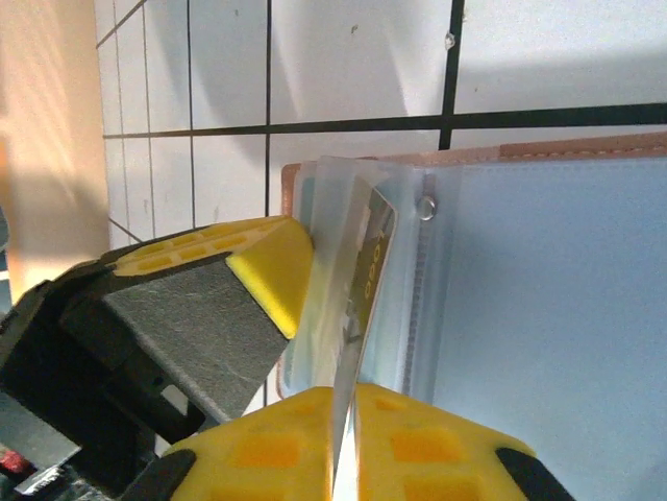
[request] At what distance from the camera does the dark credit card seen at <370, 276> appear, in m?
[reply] Roughly 0.124 meters from the viewpoint.
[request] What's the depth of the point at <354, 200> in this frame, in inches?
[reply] The depth is 5.3 inches.
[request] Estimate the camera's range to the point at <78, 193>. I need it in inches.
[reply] Maybe 22.4 inches.
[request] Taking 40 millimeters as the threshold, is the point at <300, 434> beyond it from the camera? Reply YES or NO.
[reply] YES
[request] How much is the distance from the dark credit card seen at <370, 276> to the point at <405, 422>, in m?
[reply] Close to 0.057 meters.
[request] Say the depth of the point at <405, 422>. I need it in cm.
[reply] 7.2 centimeters, roughly.
